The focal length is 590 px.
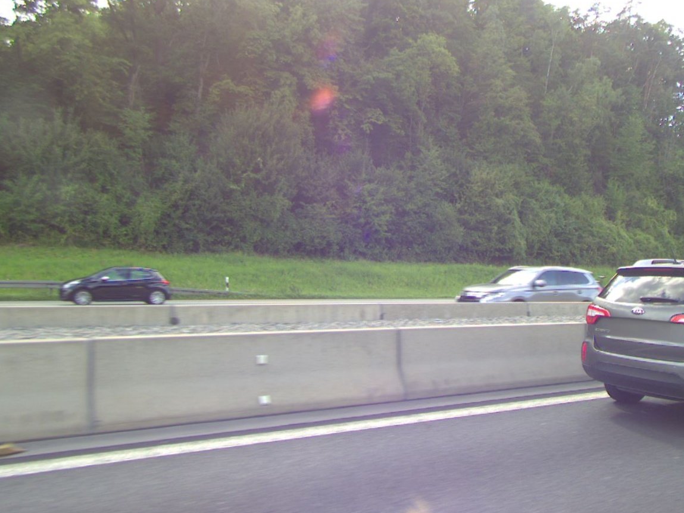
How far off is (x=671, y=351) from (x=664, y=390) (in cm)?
33

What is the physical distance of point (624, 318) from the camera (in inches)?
171

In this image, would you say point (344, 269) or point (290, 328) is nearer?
point (290, 328)

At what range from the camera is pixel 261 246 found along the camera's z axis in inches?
1797

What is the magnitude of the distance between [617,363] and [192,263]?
3276 centimetres

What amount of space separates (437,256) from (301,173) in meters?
14.2

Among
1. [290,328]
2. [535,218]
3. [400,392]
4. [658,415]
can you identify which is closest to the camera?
[658,415]

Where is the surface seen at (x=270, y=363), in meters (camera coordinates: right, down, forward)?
(-0.78, 1.13, 6.49)

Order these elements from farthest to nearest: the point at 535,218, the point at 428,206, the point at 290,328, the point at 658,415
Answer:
the point at 535,218 > the point at 428,206 > the point at 290,328 > the point at 658,415

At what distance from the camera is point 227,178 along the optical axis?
4460 cm

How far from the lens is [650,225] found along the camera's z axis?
7576 centimetres

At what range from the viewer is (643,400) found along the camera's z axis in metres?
4.59

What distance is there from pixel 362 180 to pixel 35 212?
82.9 feet

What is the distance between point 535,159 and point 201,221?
150ft

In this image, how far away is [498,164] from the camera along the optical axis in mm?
60082

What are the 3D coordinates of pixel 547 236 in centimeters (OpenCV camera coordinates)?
(2109, -199, 5905)

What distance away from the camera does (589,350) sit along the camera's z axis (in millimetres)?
4579

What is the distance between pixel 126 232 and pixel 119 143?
37.7 ft

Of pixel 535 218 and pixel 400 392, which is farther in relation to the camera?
pixel 535 218

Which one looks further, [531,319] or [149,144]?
[149,144]

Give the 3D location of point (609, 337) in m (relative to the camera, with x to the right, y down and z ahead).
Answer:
(2.12, 0.62, 4.51)

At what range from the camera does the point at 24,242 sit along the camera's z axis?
3757 centimetres

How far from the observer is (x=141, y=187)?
1652 inches
